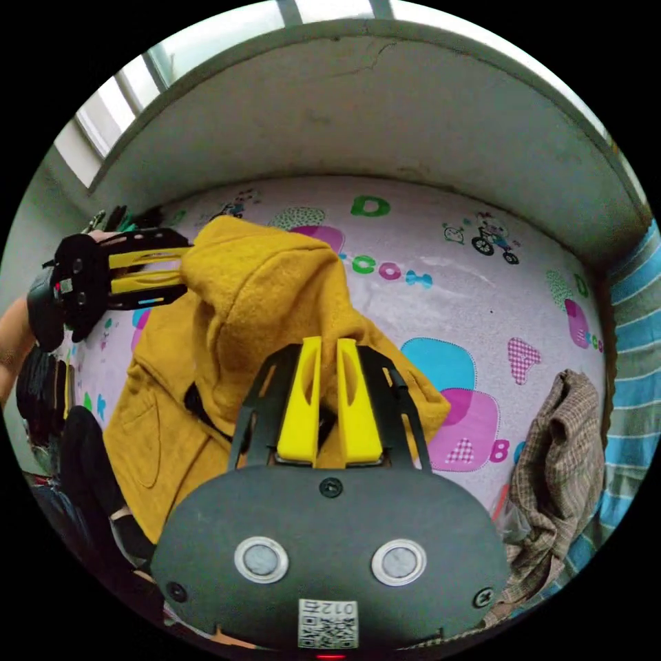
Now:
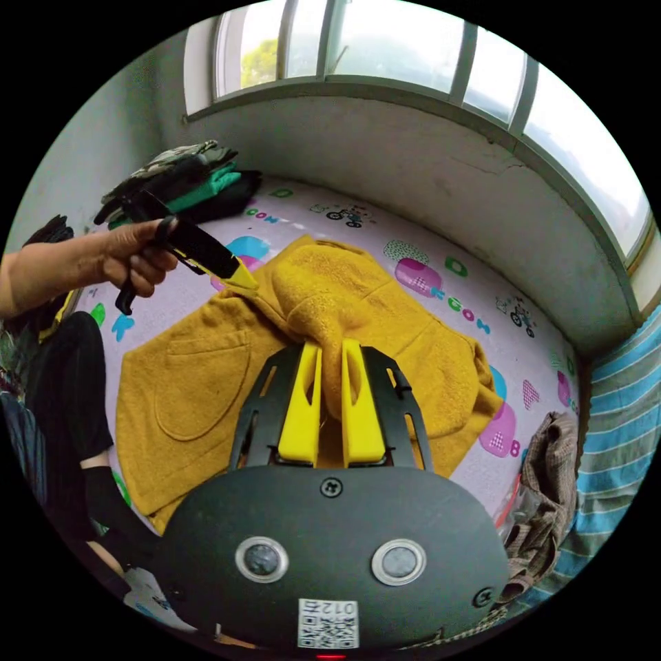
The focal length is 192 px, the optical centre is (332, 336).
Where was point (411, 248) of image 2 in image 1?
[300, 211]
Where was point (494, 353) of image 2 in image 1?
[445, 316]
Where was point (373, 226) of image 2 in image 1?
[258, 207]
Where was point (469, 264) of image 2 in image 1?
[395, 194]
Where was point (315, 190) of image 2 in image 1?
[205, 196]
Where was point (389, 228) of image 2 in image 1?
[276, 199]
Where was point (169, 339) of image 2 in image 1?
[120, 411]
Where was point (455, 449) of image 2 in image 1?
hidden
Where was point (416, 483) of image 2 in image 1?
on the gripper
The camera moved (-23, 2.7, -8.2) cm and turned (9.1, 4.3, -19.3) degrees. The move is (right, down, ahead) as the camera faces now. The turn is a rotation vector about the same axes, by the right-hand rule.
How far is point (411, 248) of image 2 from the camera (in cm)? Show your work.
In image 1: (300, 211)
Lens distortion: too large to triangulate
Depth ≈ 47.4 cm
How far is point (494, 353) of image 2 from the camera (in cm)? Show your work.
In image 1: (445, 316)
Lens distortion: too large to triangulate
Depth ≈ 34.5 cm
